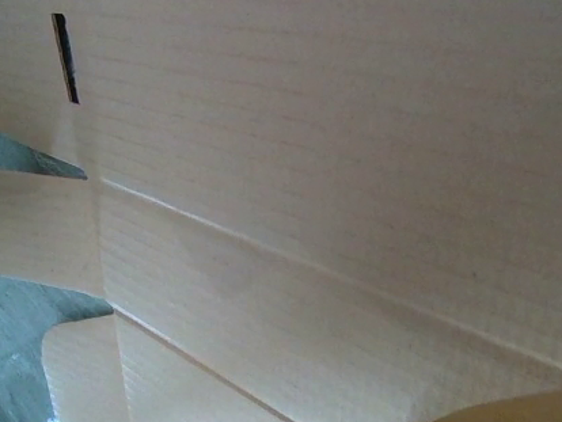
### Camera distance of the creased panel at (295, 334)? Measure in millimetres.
About 105 mm.

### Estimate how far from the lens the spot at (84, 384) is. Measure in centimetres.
Depth: 18.6 cm.

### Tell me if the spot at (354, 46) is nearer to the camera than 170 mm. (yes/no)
yes

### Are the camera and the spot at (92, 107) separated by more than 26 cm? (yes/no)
no

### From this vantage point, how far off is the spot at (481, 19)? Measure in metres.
Close to 0.066 m.

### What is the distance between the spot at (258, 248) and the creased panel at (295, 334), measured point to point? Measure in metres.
They're about 0.019 m apart.

